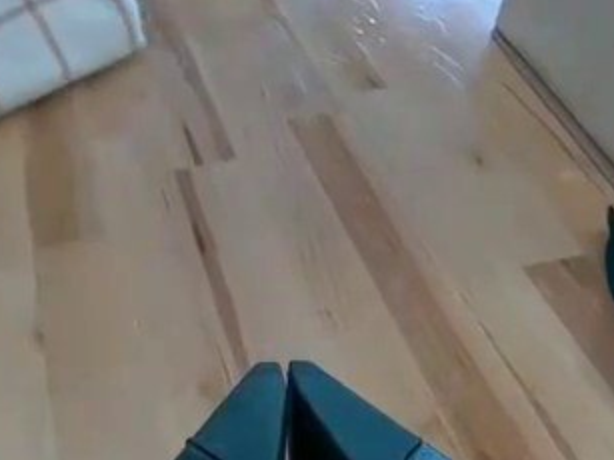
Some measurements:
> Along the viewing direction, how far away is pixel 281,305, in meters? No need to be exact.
0.34 m
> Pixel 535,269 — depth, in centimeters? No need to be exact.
38 cm
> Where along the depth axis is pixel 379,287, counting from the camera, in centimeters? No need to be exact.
36 cm
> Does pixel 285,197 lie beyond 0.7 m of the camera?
no
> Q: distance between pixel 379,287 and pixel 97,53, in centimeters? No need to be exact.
27 cm
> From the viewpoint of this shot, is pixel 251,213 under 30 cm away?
no
